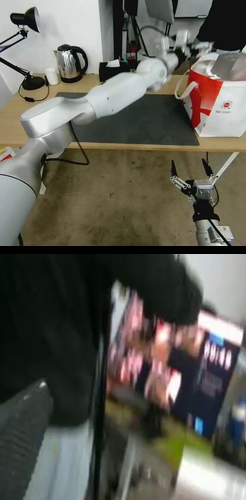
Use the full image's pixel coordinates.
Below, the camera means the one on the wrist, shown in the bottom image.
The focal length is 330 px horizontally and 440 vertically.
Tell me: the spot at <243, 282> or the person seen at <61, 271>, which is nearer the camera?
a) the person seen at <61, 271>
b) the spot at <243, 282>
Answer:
a
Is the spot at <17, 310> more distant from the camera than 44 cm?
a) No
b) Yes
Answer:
b
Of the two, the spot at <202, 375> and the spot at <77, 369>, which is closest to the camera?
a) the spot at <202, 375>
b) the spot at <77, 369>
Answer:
b
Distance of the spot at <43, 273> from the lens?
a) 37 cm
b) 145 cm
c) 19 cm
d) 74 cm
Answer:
d
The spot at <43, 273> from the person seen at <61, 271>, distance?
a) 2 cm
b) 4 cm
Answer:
b
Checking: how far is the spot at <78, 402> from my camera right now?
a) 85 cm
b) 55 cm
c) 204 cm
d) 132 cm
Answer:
a
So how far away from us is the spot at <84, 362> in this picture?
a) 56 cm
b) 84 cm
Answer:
b
